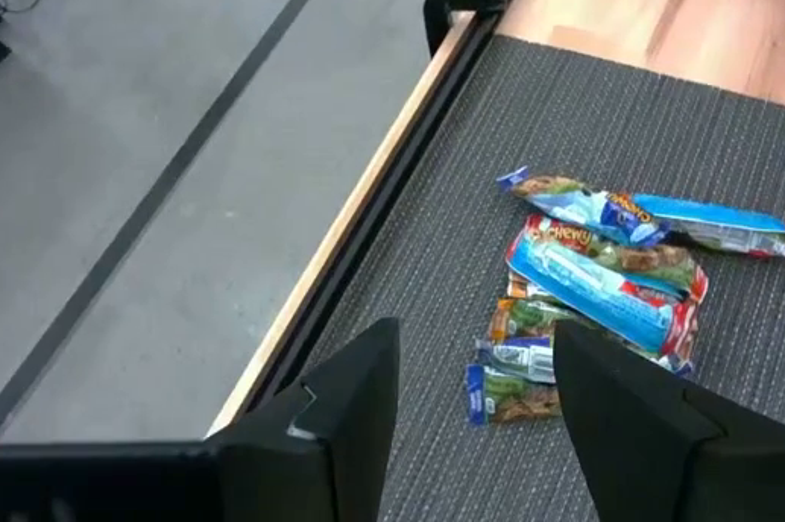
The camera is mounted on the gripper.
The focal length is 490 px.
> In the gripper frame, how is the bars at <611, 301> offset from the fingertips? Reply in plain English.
The TCP reaches the bars at <611, 301> after a tool-frame translation of 0.103 metres to the right, 0.080 metres down and 0.188 metres forward.
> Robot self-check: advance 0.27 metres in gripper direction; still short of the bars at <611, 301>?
no
